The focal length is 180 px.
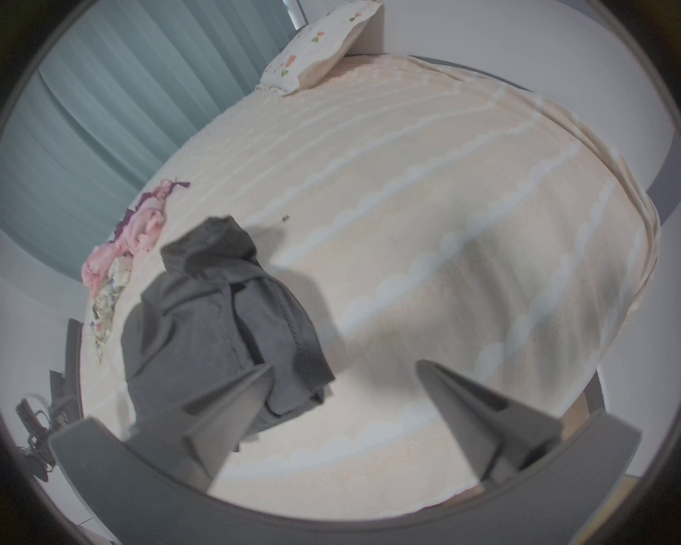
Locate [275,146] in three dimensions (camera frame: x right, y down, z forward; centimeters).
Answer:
(-11.0, -21.4, 26.2)

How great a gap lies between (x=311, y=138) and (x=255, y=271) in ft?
0.734

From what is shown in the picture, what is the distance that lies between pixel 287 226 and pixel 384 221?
9.7 centimetres

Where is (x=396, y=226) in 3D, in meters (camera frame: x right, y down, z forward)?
(0.046, -0.037, 0.144)

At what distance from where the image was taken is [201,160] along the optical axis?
0.386 metres

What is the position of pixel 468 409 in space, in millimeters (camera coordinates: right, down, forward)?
(49, 52, 51)

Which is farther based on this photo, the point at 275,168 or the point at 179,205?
the point at 179,205

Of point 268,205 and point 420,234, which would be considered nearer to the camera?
point 420,234

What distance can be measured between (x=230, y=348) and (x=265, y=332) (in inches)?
1.76

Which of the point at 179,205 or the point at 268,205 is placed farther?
the point at 179,205

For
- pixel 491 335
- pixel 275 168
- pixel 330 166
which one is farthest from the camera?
pixel 275 168

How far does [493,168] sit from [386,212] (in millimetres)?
129

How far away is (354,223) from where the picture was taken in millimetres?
157

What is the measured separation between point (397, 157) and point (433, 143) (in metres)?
0.052

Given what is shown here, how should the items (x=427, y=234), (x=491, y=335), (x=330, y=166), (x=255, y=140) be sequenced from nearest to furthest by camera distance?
(x=491, y=335) → (x=427, y=234) → (x=330, y=166) → (x=255, y=140)

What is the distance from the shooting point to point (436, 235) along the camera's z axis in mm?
130

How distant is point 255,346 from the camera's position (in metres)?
0.130

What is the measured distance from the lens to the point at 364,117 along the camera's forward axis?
0.228m

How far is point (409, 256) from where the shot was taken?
13.1 centimetres

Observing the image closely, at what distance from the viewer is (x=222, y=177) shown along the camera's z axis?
28.1 cm

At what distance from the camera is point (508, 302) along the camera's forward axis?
0.097 meters

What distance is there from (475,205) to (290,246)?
0.170m

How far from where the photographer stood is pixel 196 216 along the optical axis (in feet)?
0.840
